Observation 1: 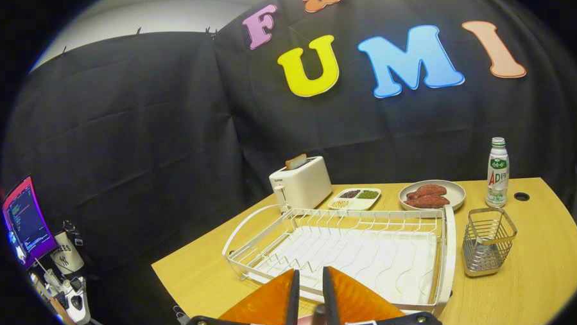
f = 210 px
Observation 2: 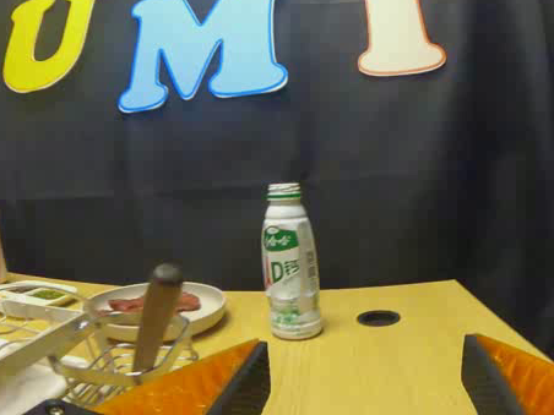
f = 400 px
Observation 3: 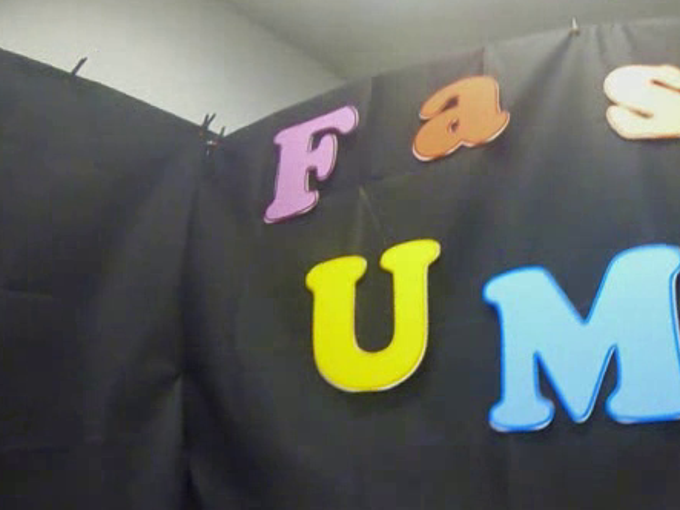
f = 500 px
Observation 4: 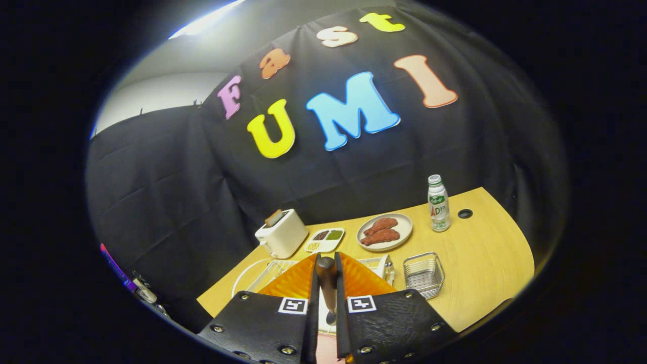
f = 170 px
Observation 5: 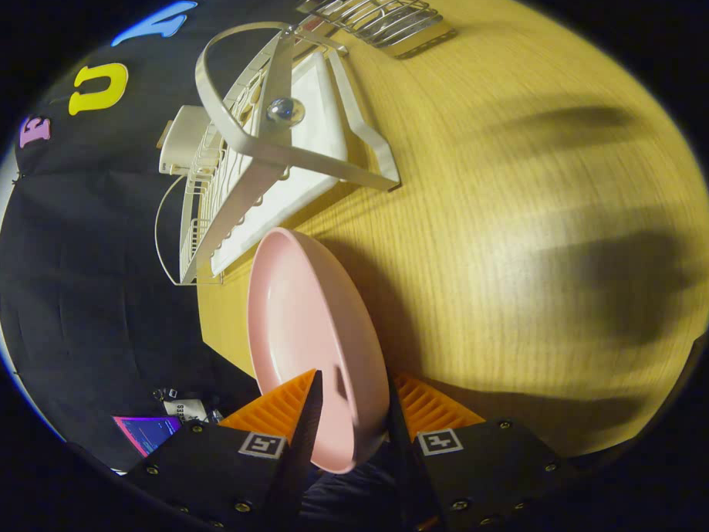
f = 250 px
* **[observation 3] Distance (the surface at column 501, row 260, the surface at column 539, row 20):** 55.4 inches.
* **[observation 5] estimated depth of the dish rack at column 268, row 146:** 3.1 inches.
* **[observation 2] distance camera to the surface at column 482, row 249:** 24.9 inches.
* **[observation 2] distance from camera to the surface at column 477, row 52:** 24.8 inches.
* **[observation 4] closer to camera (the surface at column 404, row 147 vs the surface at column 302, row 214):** The surface at column 404, row 147.
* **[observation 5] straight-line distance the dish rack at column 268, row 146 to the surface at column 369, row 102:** 5.1 inches.
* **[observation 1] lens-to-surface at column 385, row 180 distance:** 30.9 inches.
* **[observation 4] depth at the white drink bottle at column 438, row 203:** 14.8 inches.
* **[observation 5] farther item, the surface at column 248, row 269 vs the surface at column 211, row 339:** The surface at column 211, row 339.
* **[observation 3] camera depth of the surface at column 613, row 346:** 27.0 inches.
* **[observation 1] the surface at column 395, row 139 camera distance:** 28.7 inches.
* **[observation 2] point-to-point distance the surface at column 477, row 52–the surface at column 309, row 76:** 12.8 inches.
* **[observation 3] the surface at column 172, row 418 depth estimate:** 46.8 inches.
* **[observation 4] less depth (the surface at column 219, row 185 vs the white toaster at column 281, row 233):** The white toaster at column 281, row 233.
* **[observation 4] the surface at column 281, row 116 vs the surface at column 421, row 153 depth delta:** 7.0 inches.
